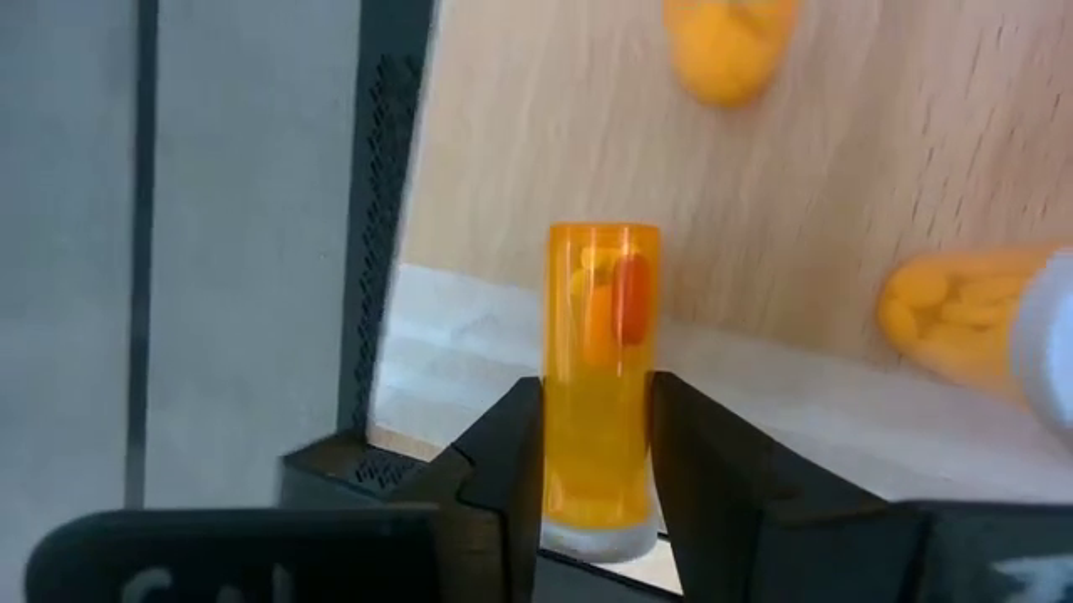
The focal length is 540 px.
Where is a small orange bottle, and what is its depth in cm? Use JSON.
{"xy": [601, 309], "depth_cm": 9.6}
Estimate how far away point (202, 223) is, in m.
1.418
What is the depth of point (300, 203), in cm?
132.5
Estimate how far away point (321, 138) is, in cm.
129.5
